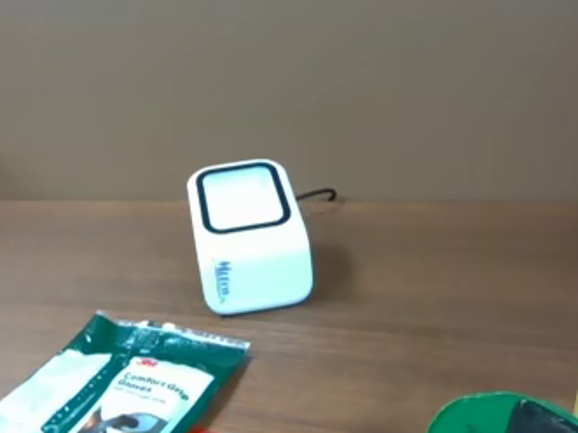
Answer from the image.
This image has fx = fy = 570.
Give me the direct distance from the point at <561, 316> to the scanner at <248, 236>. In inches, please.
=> 9.2 in.
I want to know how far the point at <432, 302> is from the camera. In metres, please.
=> 0.454 m.
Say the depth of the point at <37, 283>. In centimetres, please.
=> 51.9 cm.
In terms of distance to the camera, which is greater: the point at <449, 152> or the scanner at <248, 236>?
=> The point at <449, 152>.
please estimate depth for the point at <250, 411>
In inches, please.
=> 14.0 in.
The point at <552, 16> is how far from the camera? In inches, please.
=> 20.8 in.
